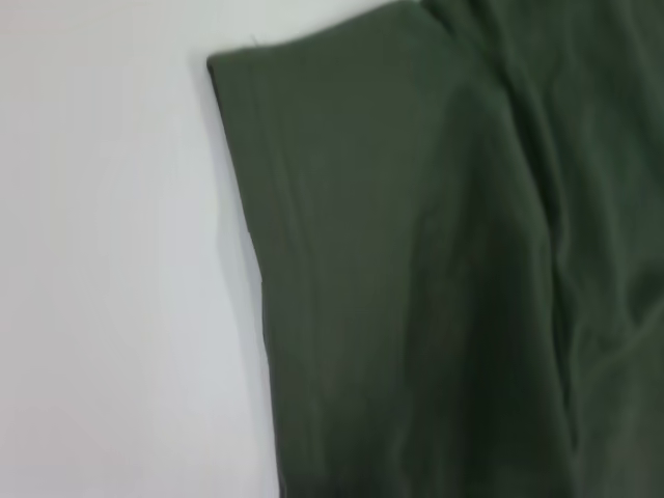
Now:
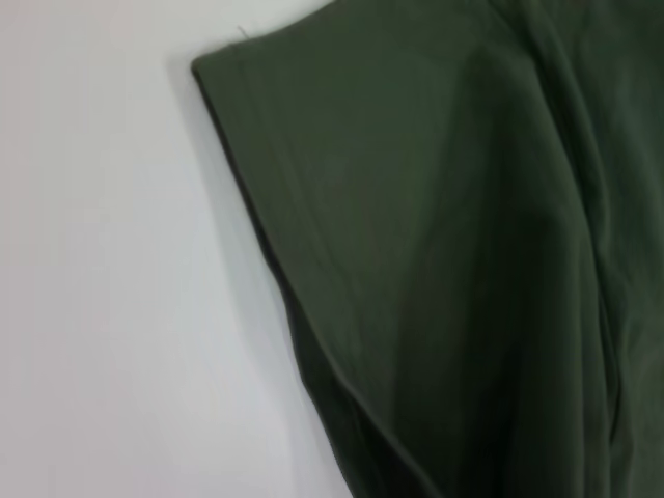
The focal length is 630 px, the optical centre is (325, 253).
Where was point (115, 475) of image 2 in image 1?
[113, 422]
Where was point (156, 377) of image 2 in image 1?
[156, 339]
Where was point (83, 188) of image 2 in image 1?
[108, 171]
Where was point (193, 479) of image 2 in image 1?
[181, 433]
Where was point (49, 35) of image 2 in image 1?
[90, 39]
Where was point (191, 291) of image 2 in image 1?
[193, 268]
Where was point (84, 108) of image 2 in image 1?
[115, 103]
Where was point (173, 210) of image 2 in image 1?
[184, 196]
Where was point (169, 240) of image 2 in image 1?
[178, 222]
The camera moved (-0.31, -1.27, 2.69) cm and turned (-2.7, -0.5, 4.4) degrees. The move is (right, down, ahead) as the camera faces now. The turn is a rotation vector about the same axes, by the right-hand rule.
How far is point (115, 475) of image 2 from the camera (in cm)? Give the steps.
Match in image 1: (113, 422)
Lens distortion: small
Without the rotation = (113, 422) rotated by (2.7, 0.5, -4.4) degrees = (134, 405)
Disparity in y = 405 − 475 = -70 px
Pixels from centre = 405 − 253 = 152 px
Depth = (focal length × move down − pixels from centre × move ahead) ÷ disparity = (630 × (-1.27) − 152 × 2.69) ÷ (-70) = (-800.1 − 408.88) ÷ (-70) = -1208.98 ÷ (-70) = 17.3 cm
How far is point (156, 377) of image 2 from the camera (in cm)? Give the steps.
Match in image 1: (156, 339)
Lens distortion: small
Without the rotation = (156, 339) rotated by (2.7, 0.5, -4.4) degrees = (169, 321)
Disparity in y = 321 − 377 = -56 px
Pixels from centre = 321 − 253 = 68 px
Depth = (focal length × move down − pixels from centre × move ahead) ÷ disparity = (630 × (-1.27) − 68 × 2.69) ÷ (-56) = (-800.1 − 182.92) ÷ (-56) = -983.02 ÷ (-56) = 17.6 cm
